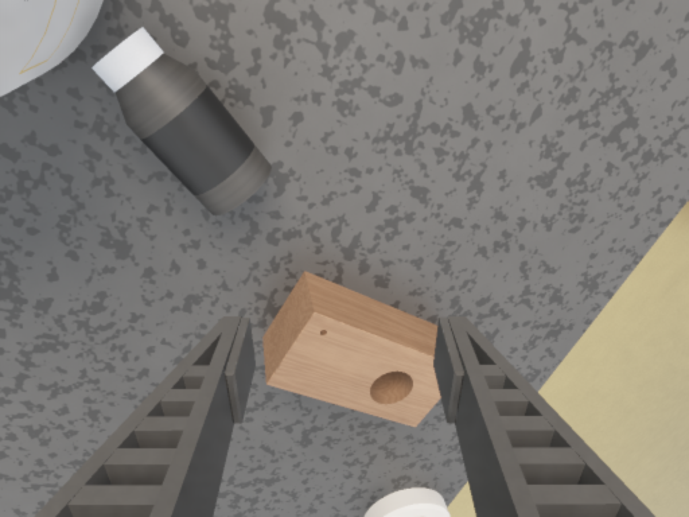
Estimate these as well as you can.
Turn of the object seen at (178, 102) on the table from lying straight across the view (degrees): 57
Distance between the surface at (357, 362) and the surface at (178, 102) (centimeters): 18.9
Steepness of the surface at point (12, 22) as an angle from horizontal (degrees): 90
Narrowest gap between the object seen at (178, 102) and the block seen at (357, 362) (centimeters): 7.9
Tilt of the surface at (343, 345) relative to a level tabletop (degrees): 0
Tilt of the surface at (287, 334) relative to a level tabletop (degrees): 90
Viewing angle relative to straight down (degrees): 32
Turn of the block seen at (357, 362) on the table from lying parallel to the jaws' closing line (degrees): 32
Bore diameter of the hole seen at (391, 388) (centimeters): 3.1
